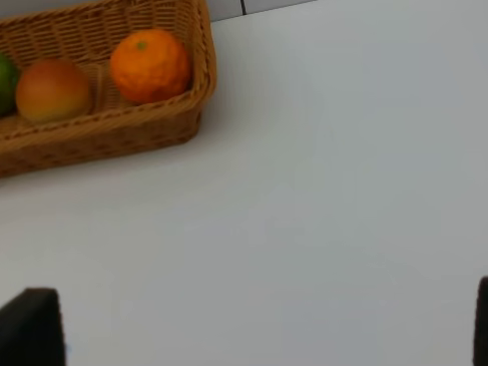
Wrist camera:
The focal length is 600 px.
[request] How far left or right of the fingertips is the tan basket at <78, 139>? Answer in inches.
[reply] 5.5 inches left to line up with the tan basket at <78, 139>.
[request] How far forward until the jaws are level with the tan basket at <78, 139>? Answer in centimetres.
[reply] 36.0 centimetres or so.
